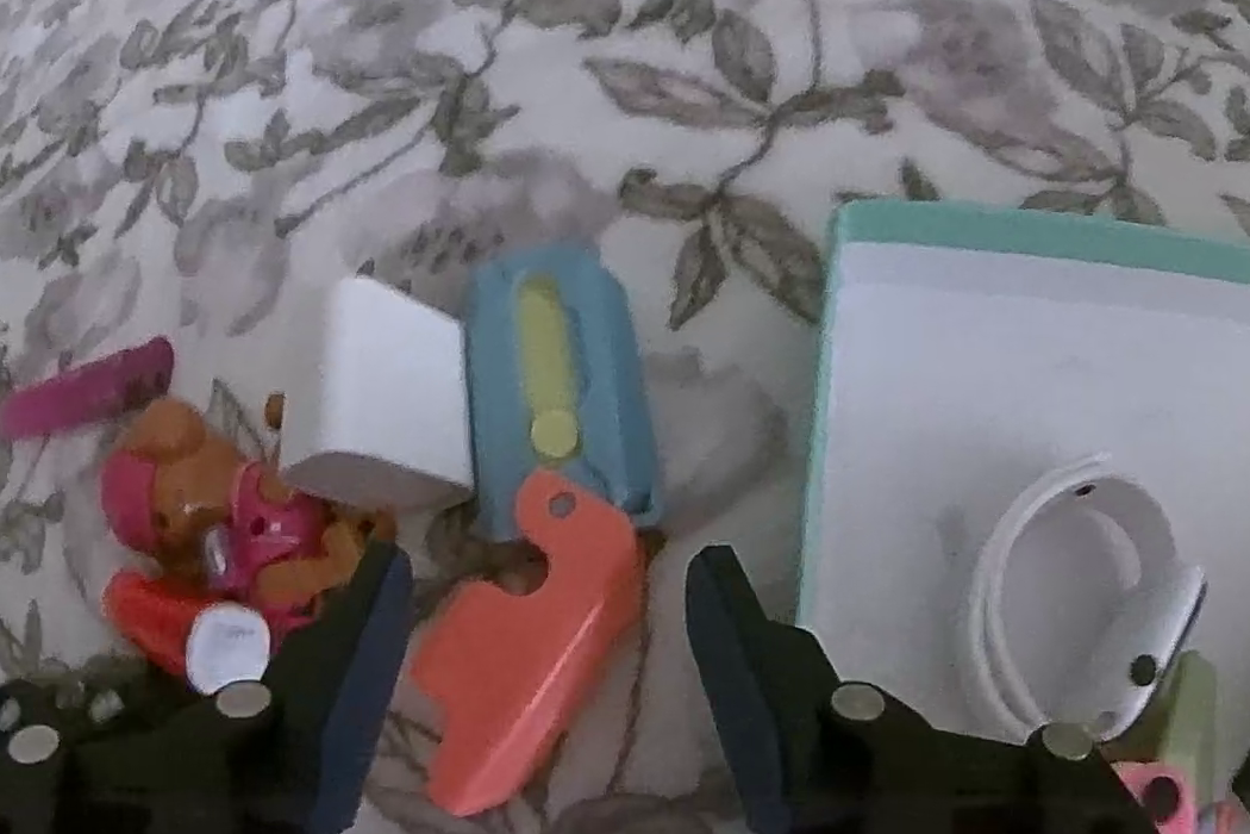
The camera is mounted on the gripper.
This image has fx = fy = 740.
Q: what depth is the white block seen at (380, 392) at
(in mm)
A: Around 148 millimetres
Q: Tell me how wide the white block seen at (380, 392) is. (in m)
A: Around 0.041 metres
